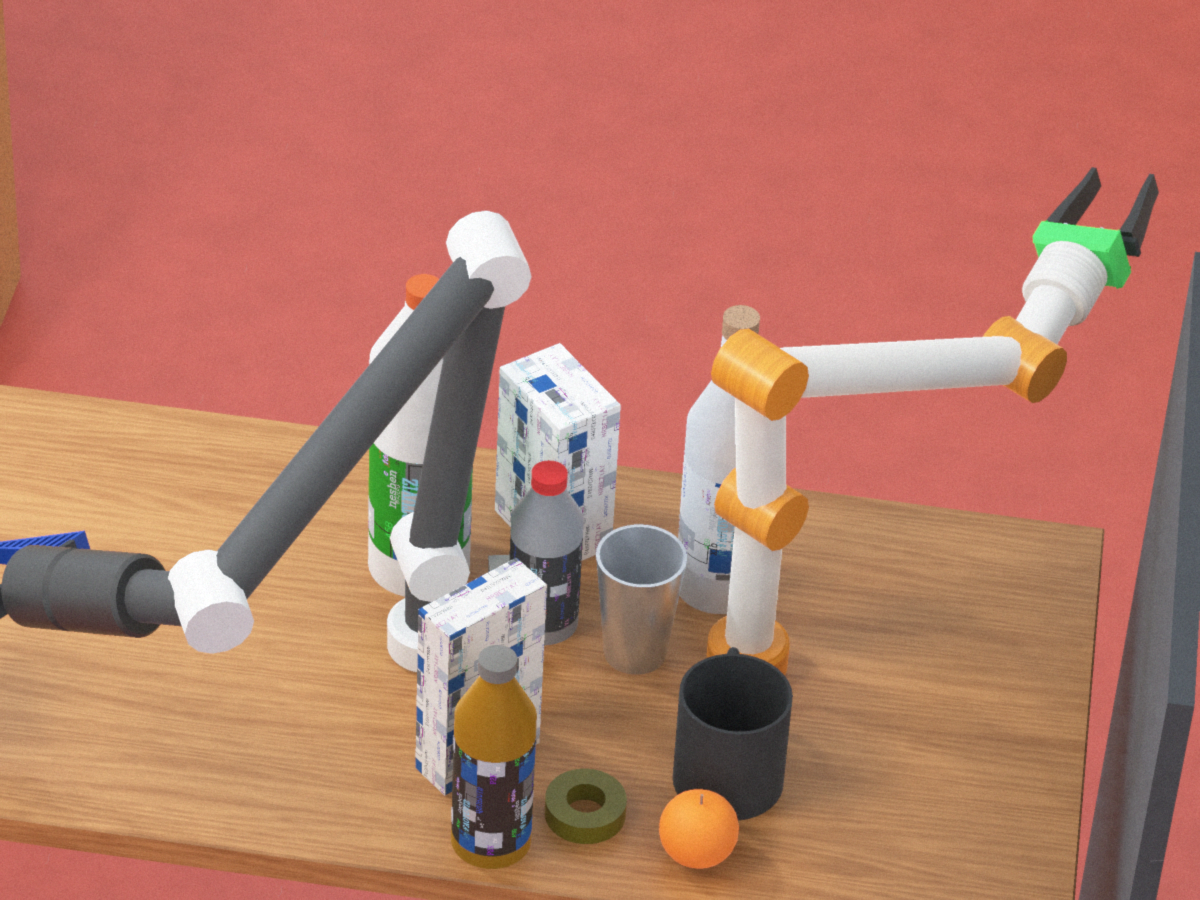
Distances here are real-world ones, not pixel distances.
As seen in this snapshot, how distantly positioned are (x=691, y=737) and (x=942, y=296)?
1915 mm

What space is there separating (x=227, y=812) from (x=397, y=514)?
0.999ft

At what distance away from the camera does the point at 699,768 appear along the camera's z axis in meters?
3.320

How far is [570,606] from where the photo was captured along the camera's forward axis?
3.473 metres

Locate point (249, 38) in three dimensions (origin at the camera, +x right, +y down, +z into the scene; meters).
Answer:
(-0.467, -0.548, 5.480)

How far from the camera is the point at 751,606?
3.406 m

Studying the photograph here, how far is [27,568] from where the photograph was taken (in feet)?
10.314

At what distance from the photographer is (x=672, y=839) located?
327.7 centimetres

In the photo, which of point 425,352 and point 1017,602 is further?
point 1017,602

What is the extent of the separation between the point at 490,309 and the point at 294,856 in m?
0.470

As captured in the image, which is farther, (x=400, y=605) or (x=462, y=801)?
(x=400, y=605)

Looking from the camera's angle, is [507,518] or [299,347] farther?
[299,347]

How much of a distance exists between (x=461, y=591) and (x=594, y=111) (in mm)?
2196

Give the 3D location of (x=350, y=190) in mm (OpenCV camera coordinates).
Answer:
(-318, -331, 5247)

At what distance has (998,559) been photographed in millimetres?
3594

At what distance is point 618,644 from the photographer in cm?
344.6

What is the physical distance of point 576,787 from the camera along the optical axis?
131.72 inches
